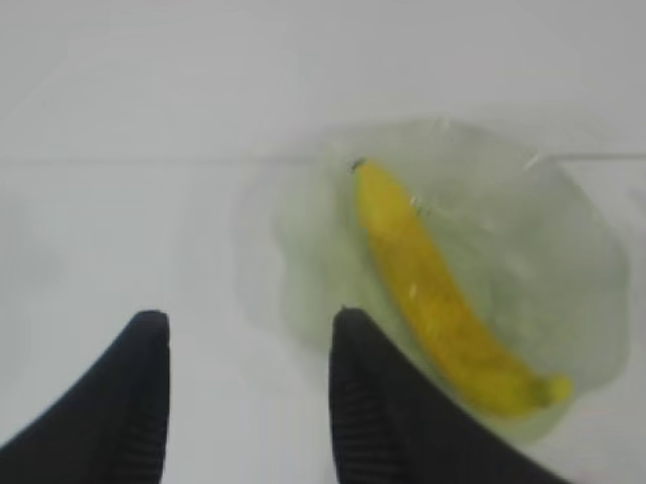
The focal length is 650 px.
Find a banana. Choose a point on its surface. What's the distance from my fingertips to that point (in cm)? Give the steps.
Where the fingertips would meet: at (251, 357), depth ≈ 12.0 cm
Banana: at (486, 374), depth ≈ 37.0 cm
Ahead = object depth - fingertip depth = 37.0 - 12.0 = 25.0 cm
Right of the fingertips ≈ 13.6 cm
Down from the fingertips ≈ 7.4 cm
Straight-line distance = √(ahead² + right² + down²) = √(25.0² + 13.6² + 7.4²) = 29.4 cm
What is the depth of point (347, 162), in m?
0.479
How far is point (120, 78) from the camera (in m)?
0.538
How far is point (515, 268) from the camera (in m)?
0.443
